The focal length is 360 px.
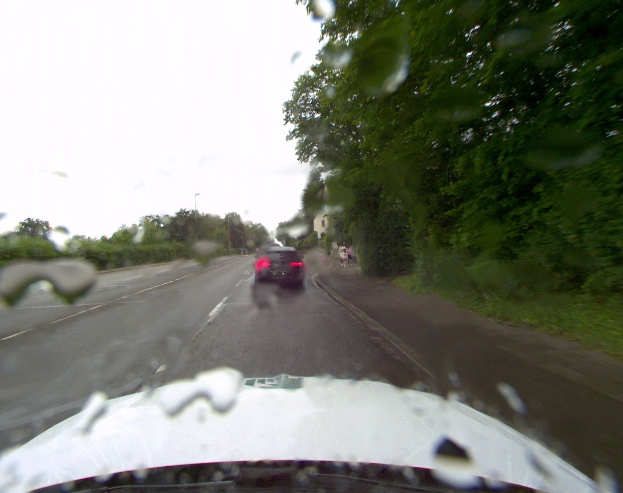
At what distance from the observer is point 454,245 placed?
330 inches

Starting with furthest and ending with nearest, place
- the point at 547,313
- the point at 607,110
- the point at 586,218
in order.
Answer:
the point at 547,313, the point at 586,218, the point at 607,110

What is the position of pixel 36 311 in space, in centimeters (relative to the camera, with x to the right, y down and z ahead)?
(-730, 171, 869)

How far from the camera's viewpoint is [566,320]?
17.4 ft

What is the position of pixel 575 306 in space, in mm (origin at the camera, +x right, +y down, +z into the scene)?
(3724, 846, 5663)

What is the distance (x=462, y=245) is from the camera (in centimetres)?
804

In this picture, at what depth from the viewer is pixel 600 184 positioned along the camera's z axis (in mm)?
4574

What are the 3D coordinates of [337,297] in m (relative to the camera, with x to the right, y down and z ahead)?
(0.65, 1.44, 10.40)

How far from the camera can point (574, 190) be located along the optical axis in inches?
191

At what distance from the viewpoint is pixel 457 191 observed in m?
8.11

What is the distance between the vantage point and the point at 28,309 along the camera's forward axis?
29.7 ft

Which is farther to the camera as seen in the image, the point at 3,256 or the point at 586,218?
the point at 3,256

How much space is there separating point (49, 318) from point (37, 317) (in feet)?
1.55

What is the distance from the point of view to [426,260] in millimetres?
9531

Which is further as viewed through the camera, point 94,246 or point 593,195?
point 94,246

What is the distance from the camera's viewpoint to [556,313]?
5432mm

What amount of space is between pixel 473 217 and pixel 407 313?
7.58 ft

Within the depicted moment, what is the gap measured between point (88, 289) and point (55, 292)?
4.38 feet

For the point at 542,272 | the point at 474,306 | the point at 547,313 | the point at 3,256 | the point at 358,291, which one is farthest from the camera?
the point at 3,256

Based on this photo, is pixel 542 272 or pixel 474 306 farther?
pixel 474 306

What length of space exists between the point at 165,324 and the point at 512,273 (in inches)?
255

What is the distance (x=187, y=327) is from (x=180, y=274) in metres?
15.1

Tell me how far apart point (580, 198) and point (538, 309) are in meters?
1.90
